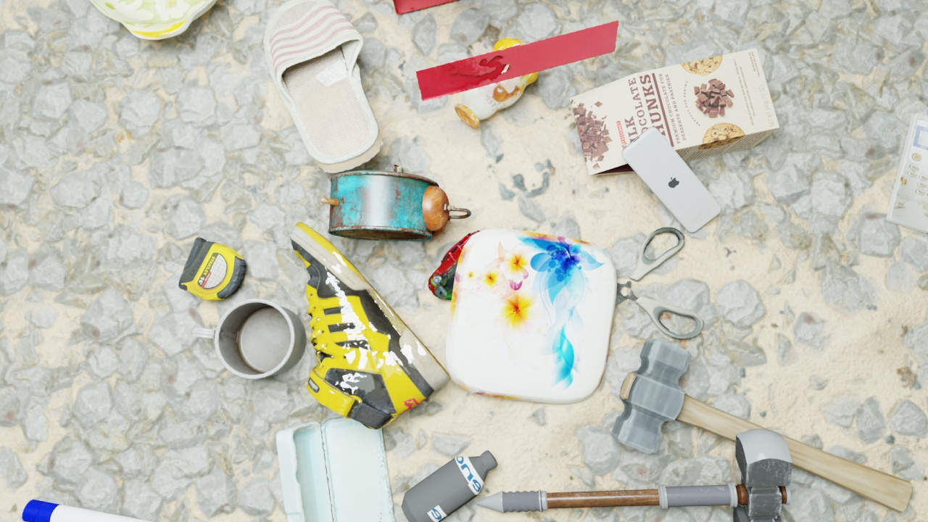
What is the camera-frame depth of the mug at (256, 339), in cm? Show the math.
Edge pixels: (222, 363), (297, 316)
Physical size across the line of sight ≈ 9.8 cm
Size in the image = √((297 - 222)² + (363 - 316)²) = 89 px
Focal length ≈ 670 px
Distance = focal length × physical size / size in the image = 670 × 9.8 / 89 = 73.8 cm
